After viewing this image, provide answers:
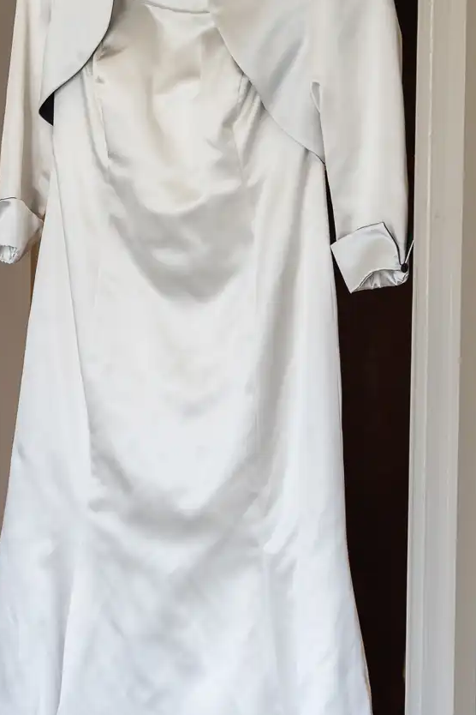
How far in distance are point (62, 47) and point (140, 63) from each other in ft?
0.32

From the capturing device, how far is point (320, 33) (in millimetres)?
2066

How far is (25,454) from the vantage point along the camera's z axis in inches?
86.6

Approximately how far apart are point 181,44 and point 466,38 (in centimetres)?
37

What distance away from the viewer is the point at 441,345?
2.01 meters

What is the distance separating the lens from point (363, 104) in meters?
2.06

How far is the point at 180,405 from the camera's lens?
7.04 feet

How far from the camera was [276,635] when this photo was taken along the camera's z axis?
211 centimetres

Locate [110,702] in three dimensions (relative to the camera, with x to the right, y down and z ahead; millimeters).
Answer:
(-155, 420, 2175)

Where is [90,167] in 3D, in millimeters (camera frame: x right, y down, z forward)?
(-178, -228, 2193)

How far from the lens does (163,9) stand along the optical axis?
7.15 ft

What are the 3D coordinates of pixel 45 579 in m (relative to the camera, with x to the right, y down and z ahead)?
(-0.24, 0.27, 2.20)

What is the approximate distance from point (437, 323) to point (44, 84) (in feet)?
1.89

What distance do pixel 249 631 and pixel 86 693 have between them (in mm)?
224

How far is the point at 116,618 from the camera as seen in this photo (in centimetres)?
218

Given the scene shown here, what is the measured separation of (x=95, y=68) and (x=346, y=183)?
1.17 ft

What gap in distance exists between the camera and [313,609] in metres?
2.08

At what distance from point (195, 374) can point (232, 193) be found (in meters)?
0.22
